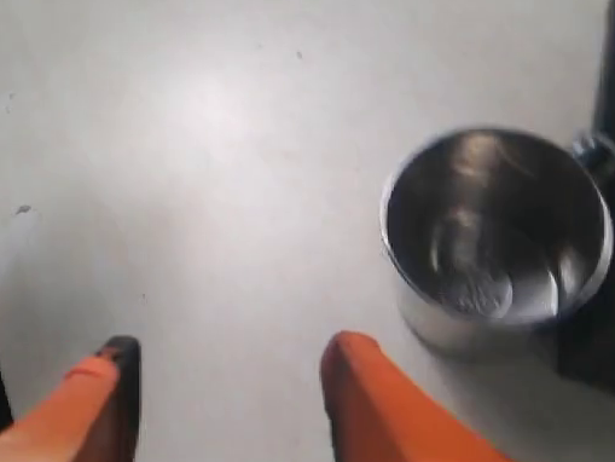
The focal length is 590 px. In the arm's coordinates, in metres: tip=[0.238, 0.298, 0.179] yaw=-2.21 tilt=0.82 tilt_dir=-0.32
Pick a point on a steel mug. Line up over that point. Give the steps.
Steel mug: pixel (495, 240)
Going straight down, the gripper lands at: (361, 441)
Gap right in the image ≈ 0.075 m
Gap up in the image ≈ 0.095 m
Image right, in the arm's axes = (cos(yaw), sin(yaw)) = (cos(-2.21), sin(-2.21)) = (-0.597, -0.803)
Image up, in the arm's axes = (-sin(yaw), cos(yaw)) = (0.803, -0.597)
Move = gap right × image right + gap up × image up = 0.075 × (-0.597, -0.803) + 0.095 × (0.803, -0.597) = (0.032, -0.117) m
Target = tip + move = (0.238, 0.298) + (0.032, -0.117) = (0.270, 0.181) m
Length of the move = √(0.032² + (-0.117)²) = 0.121 m
Lined up before the move (within 0.02 m)? 0.121 ≥ 0.02, so no
